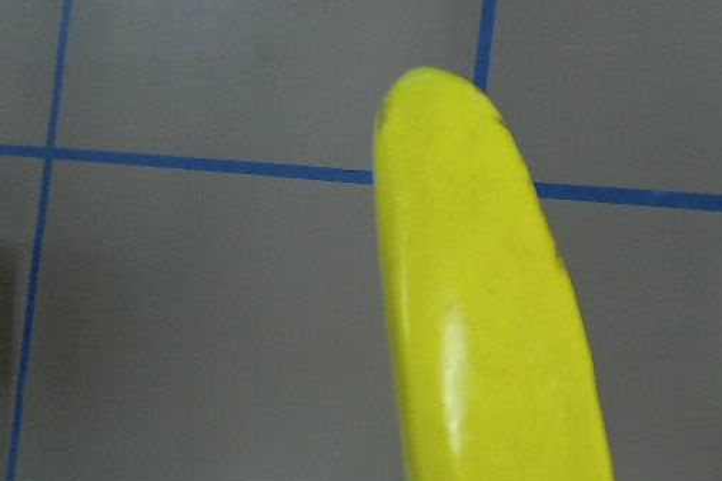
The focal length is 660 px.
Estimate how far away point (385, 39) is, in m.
0.473
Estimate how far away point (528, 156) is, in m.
0.435
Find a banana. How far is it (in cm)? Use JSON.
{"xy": [505, 450], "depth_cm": 12.0}
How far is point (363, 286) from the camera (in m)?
0.476
